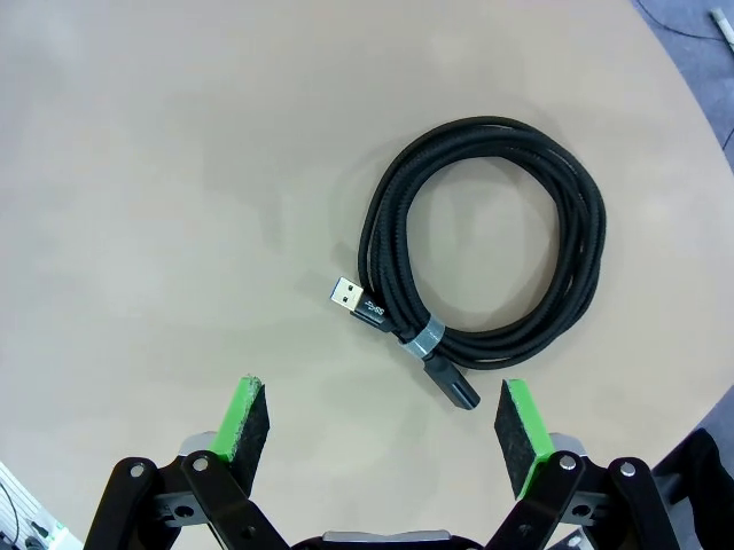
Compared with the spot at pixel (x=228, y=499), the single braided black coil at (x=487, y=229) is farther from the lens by 12 cm.
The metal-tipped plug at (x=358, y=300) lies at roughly 19 cm from the camera.
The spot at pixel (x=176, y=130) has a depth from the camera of 19 cm.
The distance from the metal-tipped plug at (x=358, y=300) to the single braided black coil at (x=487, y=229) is 7 cm.
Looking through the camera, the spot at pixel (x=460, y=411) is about 23 cm away.
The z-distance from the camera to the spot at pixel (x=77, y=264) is 20 cm.
